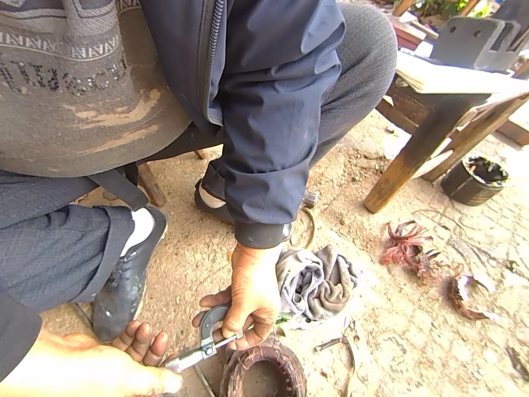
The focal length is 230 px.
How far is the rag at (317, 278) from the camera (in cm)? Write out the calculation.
Edges: (277, 278), (359, 278)
True span ≈ 17.6 cm
Span in the image = 359 - 277 = 82 px
Distance from the camera = focal length × true span / span in the image = 230 × 17.6 / 82 = 49.4 cm
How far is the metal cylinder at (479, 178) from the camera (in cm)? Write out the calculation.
Edges: (493, 161), (454, 201)
True span ≈ 16.1 cm
Span in the image = √((493 - 454)² + (201 - 161)²) = 56 px
Distance from the camera = focal length × true span / span in the image = 230 × 16.1 / 56 = 66.1 cm
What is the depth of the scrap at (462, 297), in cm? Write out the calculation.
Edges: (449, 280), (498, 318)
True span ≈ 13.7 cm
Span in the image = √((498 - 449)² + (318 - 280)²) = 62 px
Distance from the camera = focal length × true span / span in the image = 230 × 13.7 / 62 = 50.8 cm
